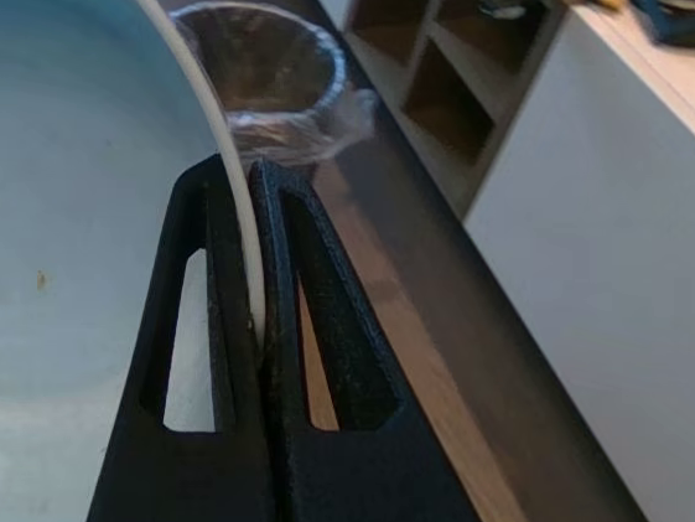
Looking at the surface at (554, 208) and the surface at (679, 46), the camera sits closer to the surface at (679, 46).
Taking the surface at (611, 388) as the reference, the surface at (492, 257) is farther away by 136 millimetres.
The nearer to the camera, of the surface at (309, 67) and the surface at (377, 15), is the surface at (309, 67).
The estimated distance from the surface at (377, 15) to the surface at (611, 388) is 612 millimetres.
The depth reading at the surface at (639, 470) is 812 millimetres.
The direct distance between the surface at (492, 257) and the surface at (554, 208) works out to 125 millimetres.
